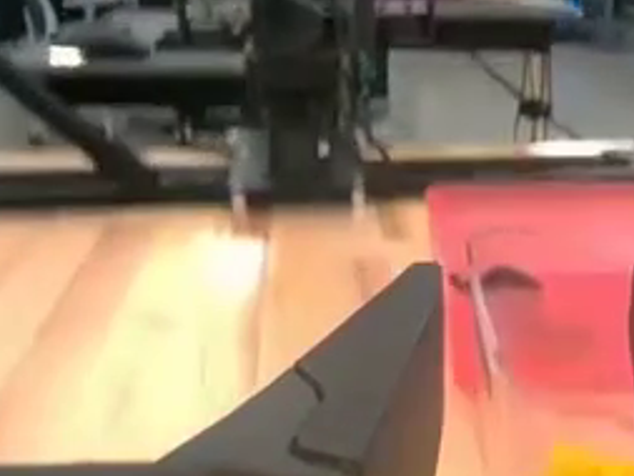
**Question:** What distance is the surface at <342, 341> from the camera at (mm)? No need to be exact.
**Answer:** Its depth is about 82 mm.

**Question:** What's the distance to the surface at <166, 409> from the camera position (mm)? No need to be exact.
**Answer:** I'd say 467 mm.

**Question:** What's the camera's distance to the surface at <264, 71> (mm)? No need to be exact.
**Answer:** Close to 725 mm.

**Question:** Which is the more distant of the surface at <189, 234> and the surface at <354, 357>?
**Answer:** It's the surface at <189, 234>.

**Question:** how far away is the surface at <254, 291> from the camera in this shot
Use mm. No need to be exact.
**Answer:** Somewhere near 595 mm.

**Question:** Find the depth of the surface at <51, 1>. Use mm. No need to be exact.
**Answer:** Roughly 3738 mm from the viewpoint.

